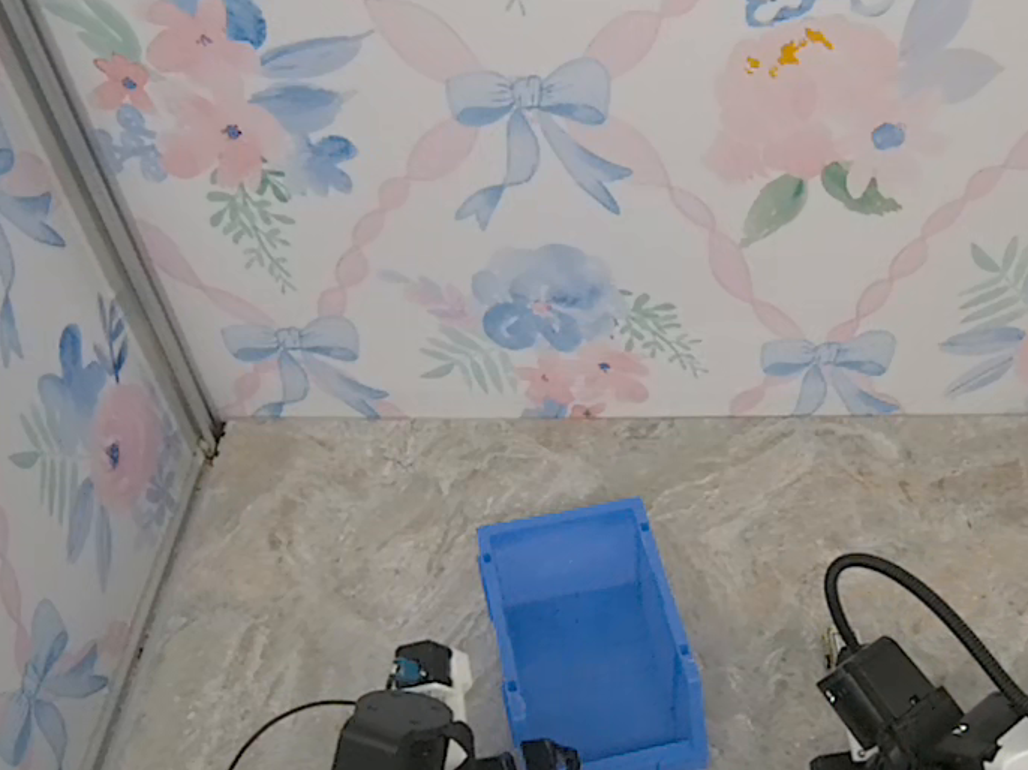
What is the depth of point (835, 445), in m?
1.210
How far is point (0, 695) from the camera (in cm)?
90.9
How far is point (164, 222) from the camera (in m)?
1.061
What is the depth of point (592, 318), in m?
1.158
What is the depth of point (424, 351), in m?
1.187
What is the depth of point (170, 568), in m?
1.164
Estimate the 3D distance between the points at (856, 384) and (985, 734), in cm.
62.0
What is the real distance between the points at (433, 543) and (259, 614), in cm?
17.8
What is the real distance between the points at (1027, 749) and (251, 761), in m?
0.456
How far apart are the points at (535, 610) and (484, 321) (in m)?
0.319
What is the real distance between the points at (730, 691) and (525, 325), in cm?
43.8
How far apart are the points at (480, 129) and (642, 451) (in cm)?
36.9
